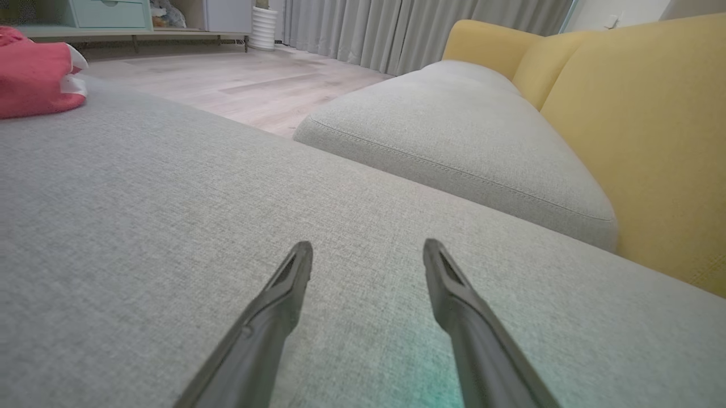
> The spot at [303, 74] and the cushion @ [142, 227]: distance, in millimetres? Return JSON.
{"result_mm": 2523}
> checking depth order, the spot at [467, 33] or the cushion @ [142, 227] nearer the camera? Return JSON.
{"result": "cushion @ [142, 227]"}
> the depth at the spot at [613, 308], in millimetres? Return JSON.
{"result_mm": 161}
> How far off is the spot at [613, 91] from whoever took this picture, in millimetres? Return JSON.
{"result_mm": 660}
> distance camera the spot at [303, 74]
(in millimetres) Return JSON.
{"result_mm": 2285}
